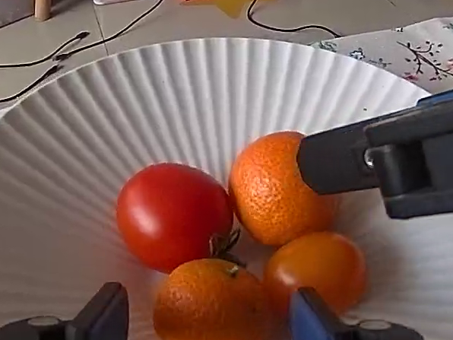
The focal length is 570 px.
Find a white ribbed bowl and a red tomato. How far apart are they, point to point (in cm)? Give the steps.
White ribbed bowl: pixel (21, 236), depth ~ 18.7 cm
Red tomato: pixel (173, 212), depth ~ 18.7 cm
Difference in the image plane ~ 5.4 cm
Depth difference = 18.7 - 18.7 = 0.0 cm
Distance = sqrt(difference in the image plane**2 + depth difference**2) = sqrt(5.4**2 + 0.0**2) = 5.4 cm
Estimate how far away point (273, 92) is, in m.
0.247
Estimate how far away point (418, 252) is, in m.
0.195
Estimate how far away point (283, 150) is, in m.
0.193
